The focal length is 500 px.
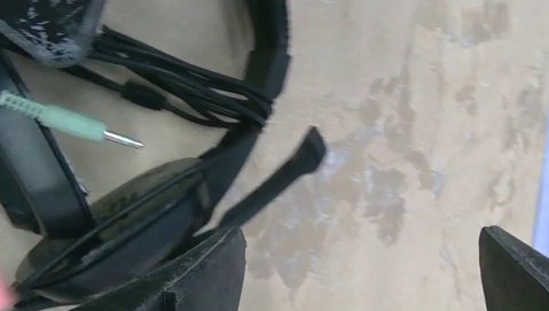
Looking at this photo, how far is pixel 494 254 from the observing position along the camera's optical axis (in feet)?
0.403

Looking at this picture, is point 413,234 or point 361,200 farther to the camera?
point 413,234

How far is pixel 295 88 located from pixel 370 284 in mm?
162

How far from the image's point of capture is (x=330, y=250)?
34.9cm

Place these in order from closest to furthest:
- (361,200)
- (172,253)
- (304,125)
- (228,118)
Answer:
(172,253)
(228,118)
(304,125)
(361,200)

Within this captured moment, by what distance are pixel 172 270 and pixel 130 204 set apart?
4.80 inches

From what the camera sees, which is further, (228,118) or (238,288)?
(228,118)

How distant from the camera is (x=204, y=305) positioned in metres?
0.114

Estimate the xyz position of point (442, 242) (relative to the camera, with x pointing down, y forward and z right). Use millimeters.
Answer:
(73, 399, 141)

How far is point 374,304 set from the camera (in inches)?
14.86

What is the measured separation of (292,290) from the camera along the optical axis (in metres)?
0.341

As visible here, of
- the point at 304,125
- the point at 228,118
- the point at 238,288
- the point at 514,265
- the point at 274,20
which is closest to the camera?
the point at 514,265

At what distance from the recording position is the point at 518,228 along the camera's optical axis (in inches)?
17.46

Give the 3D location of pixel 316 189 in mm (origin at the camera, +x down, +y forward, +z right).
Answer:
(23, 335, 29)

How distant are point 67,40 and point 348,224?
0.236 meters

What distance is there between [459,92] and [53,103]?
0.901ft

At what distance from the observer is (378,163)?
1.161 ft

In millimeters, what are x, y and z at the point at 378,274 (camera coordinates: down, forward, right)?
(92, 373, 80)

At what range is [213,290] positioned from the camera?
0.398 ft

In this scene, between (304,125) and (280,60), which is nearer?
(280,60)

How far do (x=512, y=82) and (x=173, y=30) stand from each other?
282 mm

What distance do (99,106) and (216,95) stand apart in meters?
0.059

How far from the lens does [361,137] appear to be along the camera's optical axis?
0.344m
